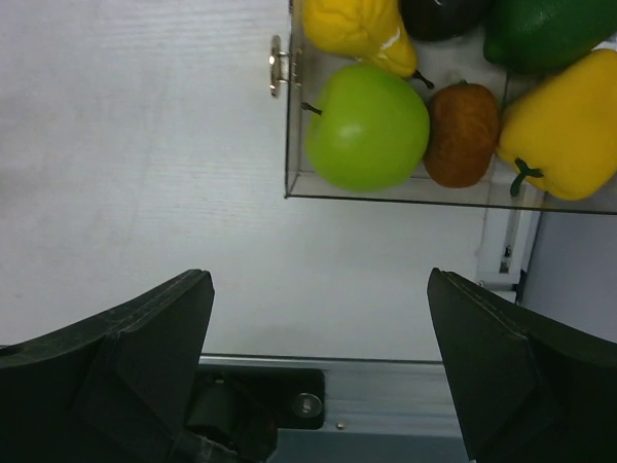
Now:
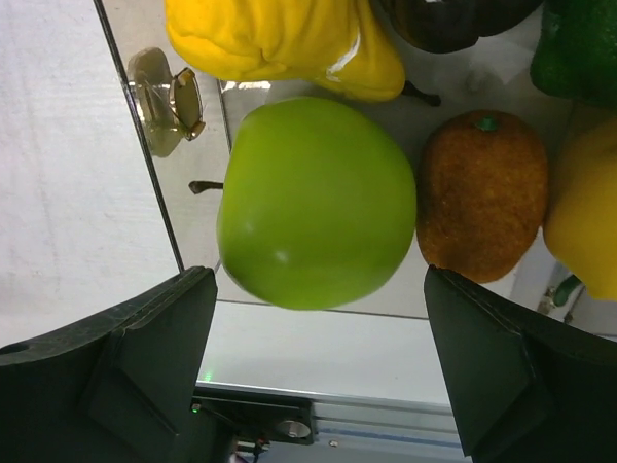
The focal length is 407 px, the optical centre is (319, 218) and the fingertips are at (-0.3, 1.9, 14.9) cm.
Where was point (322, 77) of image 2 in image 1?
[376, 54]
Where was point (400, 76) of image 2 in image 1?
[415, 62]
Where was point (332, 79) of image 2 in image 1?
[381, 56]
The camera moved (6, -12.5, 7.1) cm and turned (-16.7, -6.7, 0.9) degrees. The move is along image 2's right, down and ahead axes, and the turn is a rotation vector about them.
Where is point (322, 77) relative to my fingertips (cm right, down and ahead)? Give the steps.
Match in image 1: (376, 54)
Lens distortion: small
With the camera's turn undone = (376, 54) rotated by (16.7, 6.7, -0.9) degrees = (438, -116)
Shift in y = -116 - 77 = -193 px
Pixels from centre = -116 - 218 = -334 px
Depth = (focal length * move down - pixels from centre * move ahead) / shift = (407 * (-12.5) - (-334) * 7.1) / (-193) = (-5087.5 - (-2371.4)) / (-193) = -2716.1 / (-193) = 14.1 cm
Right of the camera = (x - centre x) * depth / focal length = (322 - 319) * 14.1 / 407 = 0.1 cm
Down from the camera = (y - centre y) * depth / focal length = (77 - 218) * 14.1 / 407 = -4.9 cm
Offset = (right, down, depth) - fingertips = (0.1, -4.9, 14.1) - (-0.3, 1.9, 14.9) = (0.4, -6.8, -0.8) cm
If I closed now, would that point be between the fingertips? no
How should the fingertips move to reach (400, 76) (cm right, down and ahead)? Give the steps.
Match in image 1: (415, 62)
Lens distortion: small
With the camera's turn undone = (415, 62) rotated by (16.7, 6.7, -0.9) degrees = (486, -109)
Shift in y = -109 - 76 = -185 px
Pixels from centre = -109 - 218 = -327 px
Depth = (focal length * move down - pixels from centre * move ahead) / shift = (407 * (-12.5) - (-327) * 7.1) / (-185) = (-5087.5 - (-2321.7)) / (-185) = -2765.8 / (-185) = 15.0 cm
Right of the camera = (x - centre x) * depth / focal length = (400 - 319) * 15.0 / 407 = 3.0 cm
Down from the camera = (y - centre y) * depth / focal length = (76 - 218) * 15.0 / 407 = -5.2 cm
Offset = (right, down, depth) - fingertips = (3.0, -5.2, 15.0) - (-0.3, 1.9, 14.9) = (3.3, -7.1, 0.1) cm
If I closed now, would that point be between the fingertips? no
